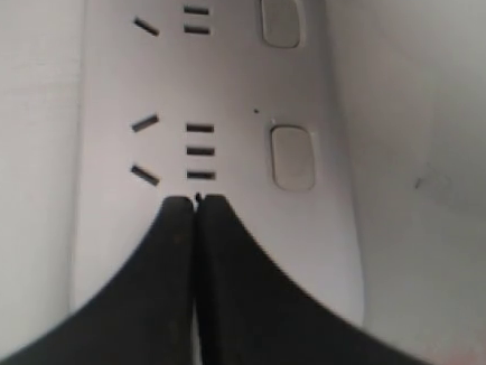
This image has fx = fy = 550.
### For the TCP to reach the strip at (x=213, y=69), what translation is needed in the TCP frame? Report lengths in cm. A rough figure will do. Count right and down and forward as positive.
1, -3, 4

